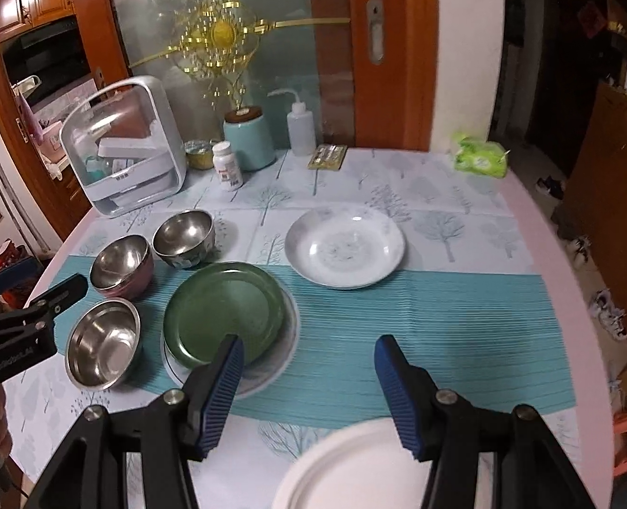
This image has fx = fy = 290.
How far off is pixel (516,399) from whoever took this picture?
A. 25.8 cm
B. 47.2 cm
A
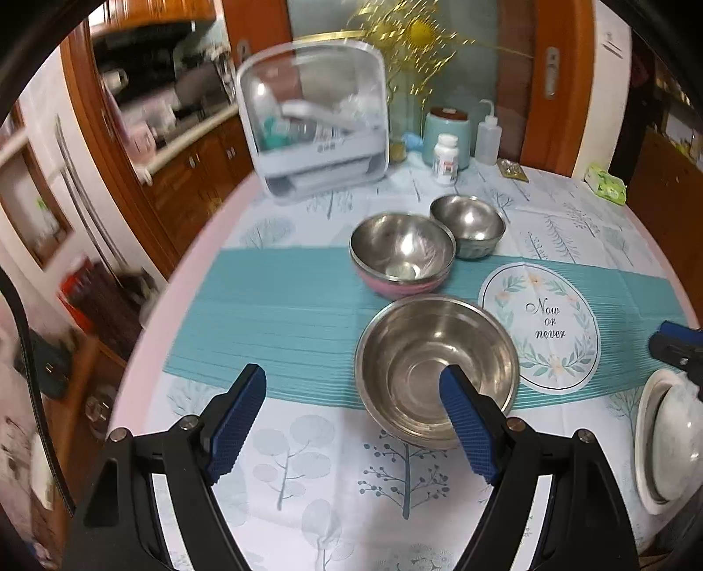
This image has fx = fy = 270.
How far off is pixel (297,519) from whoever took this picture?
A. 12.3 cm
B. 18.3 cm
B
